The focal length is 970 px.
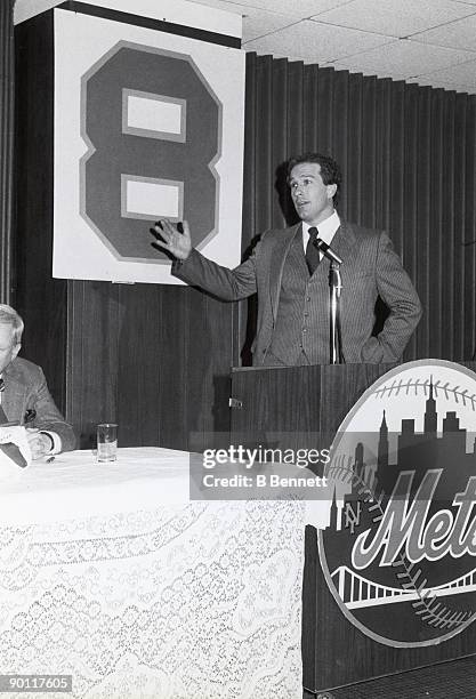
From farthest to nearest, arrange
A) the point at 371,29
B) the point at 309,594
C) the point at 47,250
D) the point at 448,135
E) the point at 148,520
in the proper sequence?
the point at 448,135, the point at 371,29, the point at 47,250, the point at 309,594, the point at 148,520

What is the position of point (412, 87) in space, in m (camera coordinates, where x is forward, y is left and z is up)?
(6.29, -1.13, 1.70)

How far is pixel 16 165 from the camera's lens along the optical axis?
181 inches

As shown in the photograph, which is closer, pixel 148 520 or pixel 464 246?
pixel 148 520

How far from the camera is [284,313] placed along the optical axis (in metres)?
3.98

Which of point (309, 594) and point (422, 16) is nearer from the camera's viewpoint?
point (309, 594)

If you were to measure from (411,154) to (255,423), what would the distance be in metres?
3.48

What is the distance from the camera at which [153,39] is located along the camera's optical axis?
469 cm

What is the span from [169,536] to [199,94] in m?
2.89

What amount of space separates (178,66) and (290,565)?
287 centimetres

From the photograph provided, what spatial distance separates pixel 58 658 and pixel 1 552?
1.01 ft

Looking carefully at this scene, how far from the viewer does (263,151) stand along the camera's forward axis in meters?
5.65

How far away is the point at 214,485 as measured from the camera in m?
2.65

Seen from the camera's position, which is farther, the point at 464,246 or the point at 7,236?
the point at 464,246

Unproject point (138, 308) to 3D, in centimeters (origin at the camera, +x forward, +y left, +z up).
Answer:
(471, 48, 20)

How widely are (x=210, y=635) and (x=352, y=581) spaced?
28.1 inches

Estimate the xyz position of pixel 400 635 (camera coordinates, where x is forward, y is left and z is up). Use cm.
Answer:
(329, -55, -97)

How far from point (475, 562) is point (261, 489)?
1.14m

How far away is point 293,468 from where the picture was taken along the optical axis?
290 cm

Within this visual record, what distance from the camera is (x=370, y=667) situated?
10.6 ft

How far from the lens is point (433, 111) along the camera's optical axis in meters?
6.41

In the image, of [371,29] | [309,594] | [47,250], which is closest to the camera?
[309,594]

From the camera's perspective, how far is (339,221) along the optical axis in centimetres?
398
